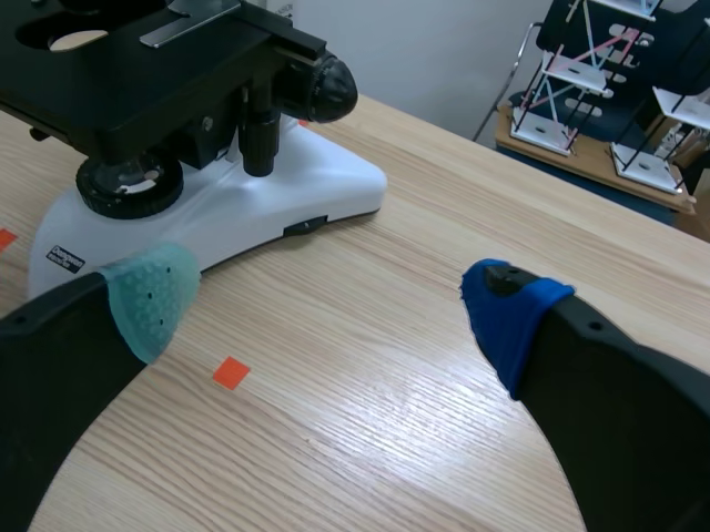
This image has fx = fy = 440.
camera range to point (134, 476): 25.5 centimeters
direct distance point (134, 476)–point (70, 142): 19.5 centimeters
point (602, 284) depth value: 42.8 centimeters
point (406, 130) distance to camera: 53.4 centimeters
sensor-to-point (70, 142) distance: 17.2 centimeters
